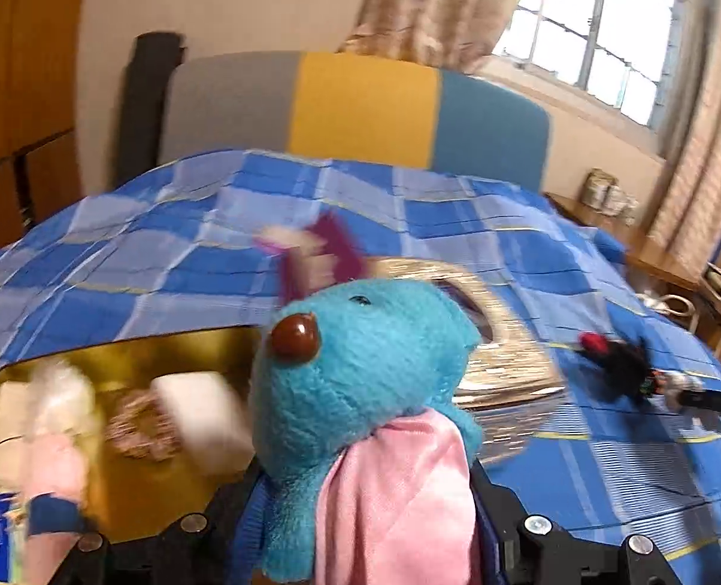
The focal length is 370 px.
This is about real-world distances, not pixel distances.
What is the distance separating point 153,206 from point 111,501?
588 mm

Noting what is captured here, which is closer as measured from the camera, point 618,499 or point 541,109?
point 618,499

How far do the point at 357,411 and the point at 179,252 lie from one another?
0.50 metres

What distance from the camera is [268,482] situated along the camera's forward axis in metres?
0.09

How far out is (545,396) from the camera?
0.22 meters

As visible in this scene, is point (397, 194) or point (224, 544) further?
point (397, 194)

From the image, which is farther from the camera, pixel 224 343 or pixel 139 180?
pixel 139 180

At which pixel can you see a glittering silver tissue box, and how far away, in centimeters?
[499, 356], 22.8 centimeters

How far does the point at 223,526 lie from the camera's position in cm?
6.7

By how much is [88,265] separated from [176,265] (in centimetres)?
16.2

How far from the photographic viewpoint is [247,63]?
0.85 metres

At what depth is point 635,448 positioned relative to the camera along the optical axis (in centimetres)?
30.6

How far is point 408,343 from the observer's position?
0.09 m

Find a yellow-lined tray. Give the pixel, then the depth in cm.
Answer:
(128, 494), 19.7 cm

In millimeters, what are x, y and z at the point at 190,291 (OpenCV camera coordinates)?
(-207, -7, 418)

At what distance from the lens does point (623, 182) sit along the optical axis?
1.30 meters

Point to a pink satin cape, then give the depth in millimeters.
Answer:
(402, 535), 70 millimeters

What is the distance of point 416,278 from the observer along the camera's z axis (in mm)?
292

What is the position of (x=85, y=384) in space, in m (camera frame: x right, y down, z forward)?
(-0.235, 0.067, 0.241)

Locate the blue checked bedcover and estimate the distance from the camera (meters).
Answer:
(128, 273), 0.441 meters

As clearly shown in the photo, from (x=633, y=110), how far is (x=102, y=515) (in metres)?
2.09
